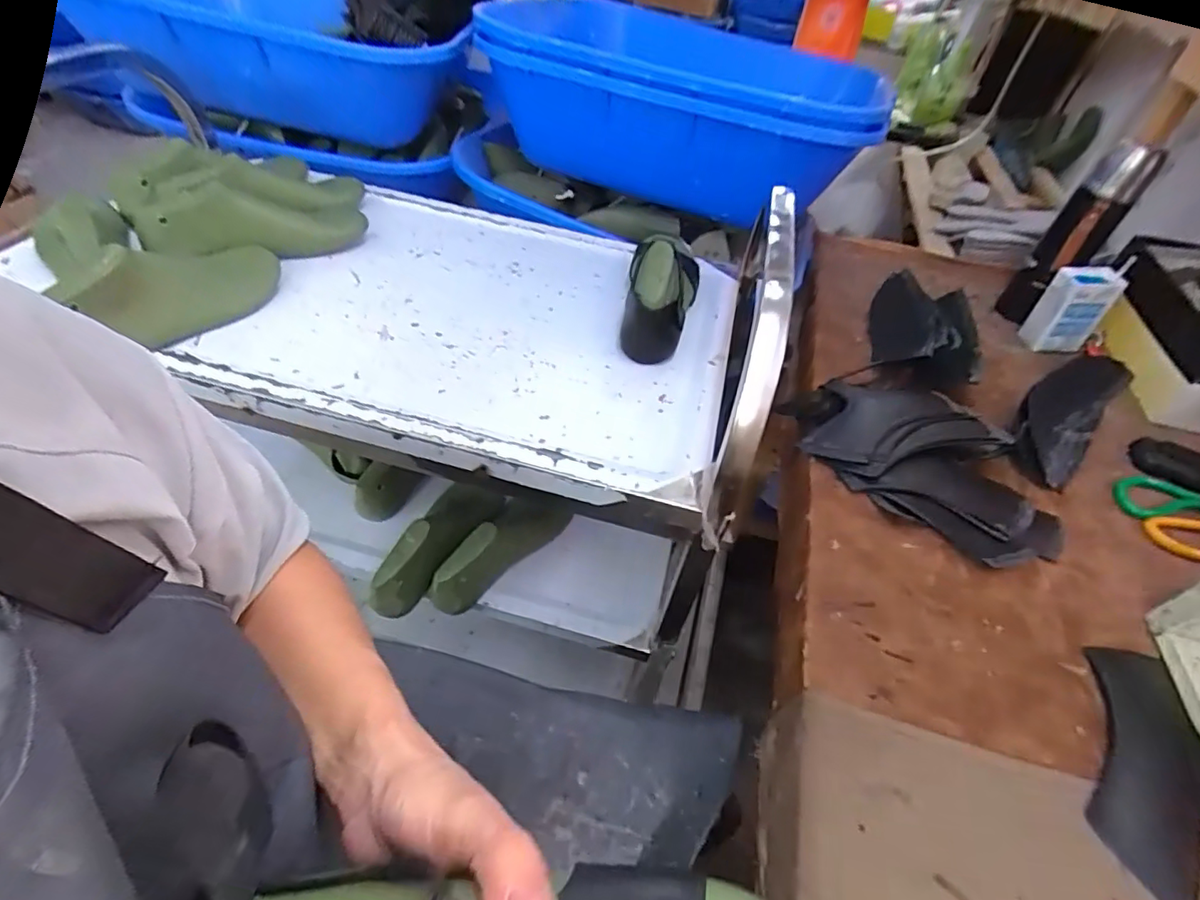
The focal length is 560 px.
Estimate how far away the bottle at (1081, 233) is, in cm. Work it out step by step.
Opposite edges: (1146, 143), (1010, 321)
Physical span ≈ 29.2 cm
Span in pixels = √((1146 − 1010)² + (321 − 143)²) = 224 px
Depth = focal length × physical span ÷ span in pixels = 560 × 29.2 ÷ 224 = 73.0 cm
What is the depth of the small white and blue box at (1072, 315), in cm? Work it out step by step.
Opposite edges: (1101, 266), (1038, 352)
Physical span ≈ 14.4 cm
Span in pixels = √((1101 − 1038)² + (352 − 266)²) = 107 px
Depth = focal length × physical span ÷ span in pixels = 560 × 14.4 ÷ 107 = 75.4 cm
